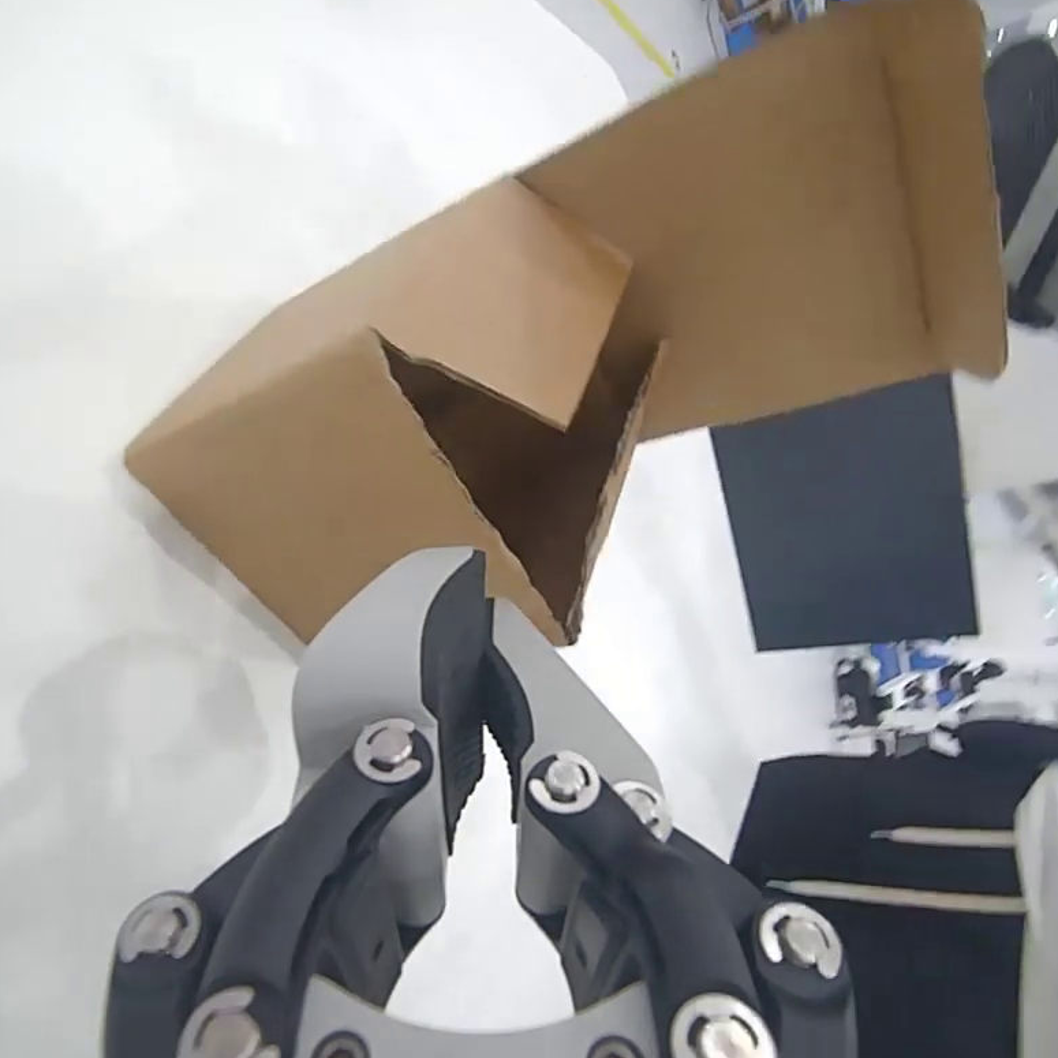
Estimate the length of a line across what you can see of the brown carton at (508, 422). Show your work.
True size ≈ 18.8 cm
Endpoints: (243, 580), (987, 139)
Size in pixels = √((987 - 243)² + (580 - 139)²) = 865 px
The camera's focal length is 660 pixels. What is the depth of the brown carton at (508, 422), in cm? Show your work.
Depth = focal length × true size / size in pixels = 660 × 18.8 / 865 = 14.3 cm
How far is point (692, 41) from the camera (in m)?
4.014
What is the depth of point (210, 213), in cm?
18.3
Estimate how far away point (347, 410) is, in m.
0.120
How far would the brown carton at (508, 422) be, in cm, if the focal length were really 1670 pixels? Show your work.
Depth = focal length × true size / size in pixels = 1670 × 18.8 / 865 = 36.3 cm
